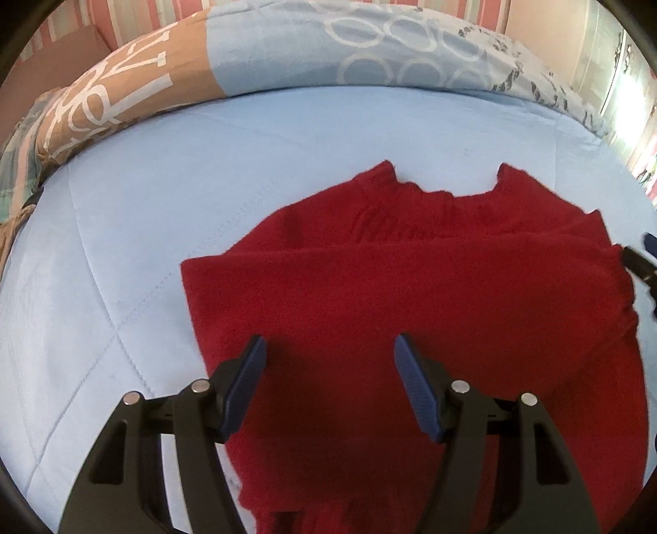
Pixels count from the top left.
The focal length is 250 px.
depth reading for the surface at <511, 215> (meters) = 0.18
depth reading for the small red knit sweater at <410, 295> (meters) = 0.13
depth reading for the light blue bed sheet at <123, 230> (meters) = 0.19
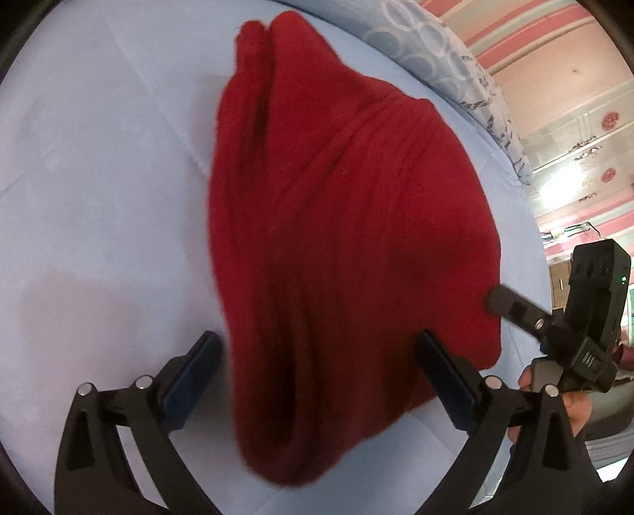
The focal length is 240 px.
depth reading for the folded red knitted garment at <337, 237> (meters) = 0.12
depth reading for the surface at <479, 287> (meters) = 0.14
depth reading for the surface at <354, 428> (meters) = 0.11
